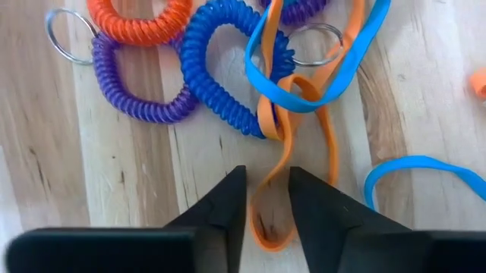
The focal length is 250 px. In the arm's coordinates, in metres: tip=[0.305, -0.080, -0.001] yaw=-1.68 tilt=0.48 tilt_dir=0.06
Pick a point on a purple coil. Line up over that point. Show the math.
Purple coil: at (154, 112)
Going straight down, the gripper lands at: (267, 181)
Error right in the picture ~ -0.044 m
Error up in the picture ~ 0.028 m
Picture right, in the arm's axes = (cos(yaw), sin(yaw)) = (cos(-1.68), sin(-1.68)) = (-0.109, -0.994)
Picture up, in the arm's axes = (-sin(yaw), cos(yaw)) = (0.994, -0.109)
Move = error right * picture right + error up * picture up = -0.044 * (-0.109, -0.994) + 0.028 * (0.994, -0.109) = (0.033, 0.041) m
New position = tip + move = (0.305, -0.080) + (0.033, 0.041) = (0.338, -0.039) m
Length of the move = sqrt(0.033**2 + 0.041**2) = 0.053 m
Already lined up (within 0.02 m)? 0.053 >= 0.02, so no
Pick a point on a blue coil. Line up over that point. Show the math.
Blue coil: at (222, 11)
Going straight down, the gripper lands at: (267, 181)
Error right in the picture ~ -0.015 m
Error up in the picture ~ 0.063 m
Picture right, in the arm's axes = (cos(yaw), sin(yaw)) = (cos(-1.68), sin(-1.68)) = (-0.109, -0.994)
Picture up, in the arm's axes = (-sin(yaw), cos(yaw)) = (0.994, -0.109)
Move = error right * picture right + error up * picture up = -0.015 * (-0.109, -0.994) + 0.063 * (0.994, -0.109) = (0.064, 0.008) m
New position = tip + move = (0.305, -0.080) + (0.064, 0.008) = (0.369, -0.072) m
Length of the move = sqrt(0.064**2 + 0.008**2) = 0.064 m
Already lined up (within 0.02 m)? 0.064 >= 0.02, so no
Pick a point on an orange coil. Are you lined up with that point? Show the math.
Orange coil: at (142, 32)
Going straight down, the gripper lands at: (267, 181)
Error right in the picture ~ -0.045 m
Error up in the picture ~ 0.056 m
Picture right, in the arm's axes = (cos(yaw), sin(yaw)) = (cos(-1.68), sin(-1.68)) = (-0.109, -0.994)
Picture up, in the arm's axes = (-sin(yaw), cos(yaw)) = (0.994, -0.109)
Move = error right * picture right + error up * picture up = -0.045 * (-0.109, -0.994) + 0.056 * (0.994, -0.109) = (0.061, 0.039) m
New position = tip + move = (0.305, -0.080) + (0.061, 0.039) = (0.366, -0.041) m
Length of the move = sqrt(0.061**2 + 0.039**2) = 0.072 m
Lined up (within 0.02 m)? 0.072 >= 0.02, so no
